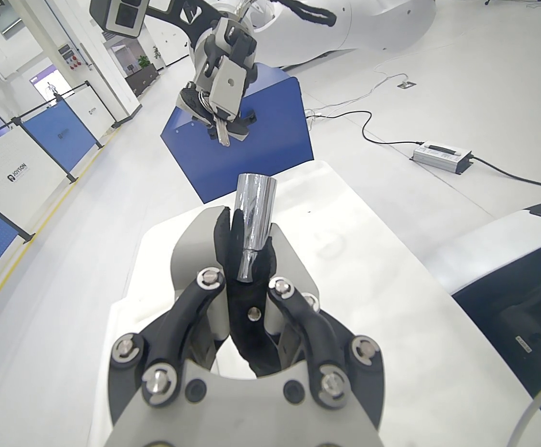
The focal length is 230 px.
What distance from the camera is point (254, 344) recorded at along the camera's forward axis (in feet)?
0.353

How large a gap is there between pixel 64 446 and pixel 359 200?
154.0 centimetres

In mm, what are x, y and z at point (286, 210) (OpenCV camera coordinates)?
(38, -30, 572)

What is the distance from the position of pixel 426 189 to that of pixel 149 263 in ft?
4.509

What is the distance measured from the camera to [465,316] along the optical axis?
0.313 metres

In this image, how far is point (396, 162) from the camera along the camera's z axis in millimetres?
1506

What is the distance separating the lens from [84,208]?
8.531 feet

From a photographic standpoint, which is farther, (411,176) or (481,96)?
(481,96)

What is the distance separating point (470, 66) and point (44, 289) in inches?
166.38

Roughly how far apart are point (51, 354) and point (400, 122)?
2.852 m

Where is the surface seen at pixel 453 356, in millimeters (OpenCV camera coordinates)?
(226, 163, 285)

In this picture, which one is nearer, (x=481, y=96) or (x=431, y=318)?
(x=431, y=318)

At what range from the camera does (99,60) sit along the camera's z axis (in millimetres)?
4391

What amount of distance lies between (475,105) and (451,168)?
826 mm

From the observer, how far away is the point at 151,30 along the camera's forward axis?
17.407 feet

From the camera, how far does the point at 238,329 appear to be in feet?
0.349

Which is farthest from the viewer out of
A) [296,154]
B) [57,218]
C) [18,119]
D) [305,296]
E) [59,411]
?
[18,119]

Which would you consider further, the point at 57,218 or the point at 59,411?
the point at 57,218

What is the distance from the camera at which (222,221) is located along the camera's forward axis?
0.391ft

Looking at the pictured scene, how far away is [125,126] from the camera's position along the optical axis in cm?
527.0

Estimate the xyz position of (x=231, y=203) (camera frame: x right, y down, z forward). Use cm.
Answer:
(-11.2, -5.7, 66.1)

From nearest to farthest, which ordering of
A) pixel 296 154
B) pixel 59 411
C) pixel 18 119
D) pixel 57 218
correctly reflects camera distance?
pixel 296 154 < pixel 59 411 < pixel 57 218 < pixel 18 119

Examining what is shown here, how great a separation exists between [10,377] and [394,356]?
7.038 ft
